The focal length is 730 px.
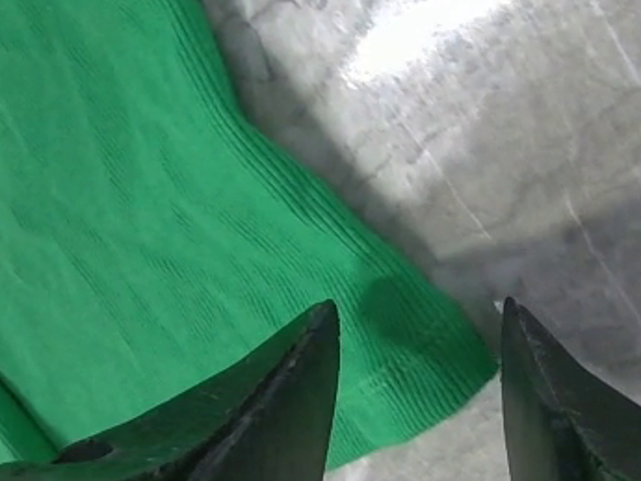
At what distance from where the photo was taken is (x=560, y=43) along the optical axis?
12.1 centimetres

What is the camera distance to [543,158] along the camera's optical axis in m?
0.130

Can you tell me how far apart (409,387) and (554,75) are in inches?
2.85

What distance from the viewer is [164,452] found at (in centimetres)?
8.0

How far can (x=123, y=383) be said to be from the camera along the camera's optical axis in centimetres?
22.7

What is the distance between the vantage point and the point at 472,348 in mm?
151

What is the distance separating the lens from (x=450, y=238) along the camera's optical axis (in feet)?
0.486

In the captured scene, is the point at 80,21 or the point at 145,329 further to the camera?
the point at 145,329

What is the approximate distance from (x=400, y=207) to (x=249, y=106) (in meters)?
0.042

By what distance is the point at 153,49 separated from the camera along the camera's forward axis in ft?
0.552

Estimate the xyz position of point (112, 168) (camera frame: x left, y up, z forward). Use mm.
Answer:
(51, 18, 194)

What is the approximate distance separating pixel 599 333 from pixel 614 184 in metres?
0.031

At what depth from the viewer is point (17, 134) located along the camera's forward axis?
0.211m

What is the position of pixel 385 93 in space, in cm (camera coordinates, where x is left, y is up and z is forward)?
(-1.3, 2.9, 14.5)

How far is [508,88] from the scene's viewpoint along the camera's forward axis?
0.129 m

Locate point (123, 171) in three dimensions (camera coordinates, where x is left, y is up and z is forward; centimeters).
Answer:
(4.8, 1.7, 19.2)

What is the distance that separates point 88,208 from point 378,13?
4.08 inches

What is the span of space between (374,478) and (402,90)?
101 mm

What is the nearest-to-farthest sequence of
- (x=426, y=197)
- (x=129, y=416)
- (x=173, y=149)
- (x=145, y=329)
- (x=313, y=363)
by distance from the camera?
(x=313, y=363)
(x=426, y=197)
(x=173, y=149)
(x=145, y=329)
(x=129, y=416)

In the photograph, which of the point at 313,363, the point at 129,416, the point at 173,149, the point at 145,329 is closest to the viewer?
the point at 313,363

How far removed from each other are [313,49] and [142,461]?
9.8cm

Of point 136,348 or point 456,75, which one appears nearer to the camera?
point 456,75
